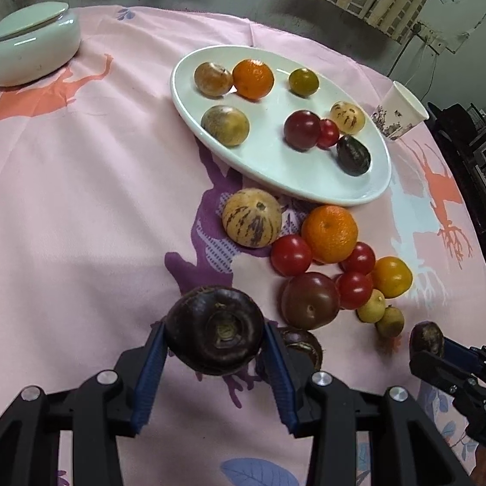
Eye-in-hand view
Considering only the image's vertical axis, the way the dark purple-brown round fruit near (215, 329) lies from the white oval plate near (300, 176) is down.
Sliding the striped melon-like fruit near (251, 218) over to the dark purple-brown round fruit near (215, 329) would move it in the image in this vertical direction: down.
Carrying the white oval plate near (300, 176) to the dark purple-brown round fruit near (215, 329) means a horizontal move to the left in the frame.
Relative to the striped melon-like fruit near (251, 218), the dark purple-brown round fruit near (215, 329) in camera depth is closer.
Against the dark purple-brown round fruit near (215, 329), in depth from the camera, the white oval plate near (300, 176) is farther.
